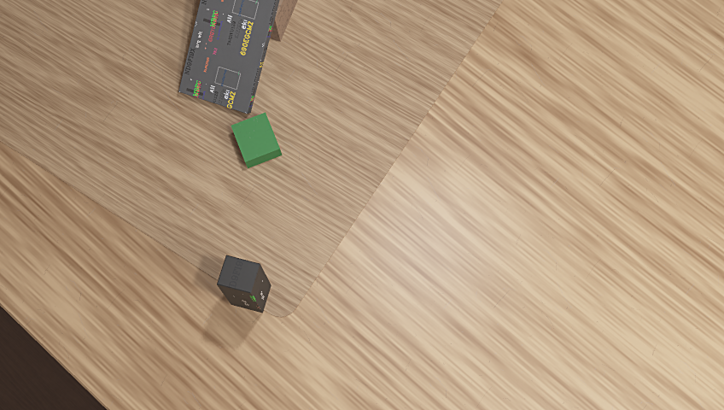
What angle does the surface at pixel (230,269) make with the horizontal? 0°
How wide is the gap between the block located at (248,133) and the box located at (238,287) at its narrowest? 107 millimeters
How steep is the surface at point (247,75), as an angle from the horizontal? 30°
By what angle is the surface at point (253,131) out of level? 0°
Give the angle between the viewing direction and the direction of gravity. 18°
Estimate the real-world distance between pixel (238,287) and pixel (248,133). 177 millimeters
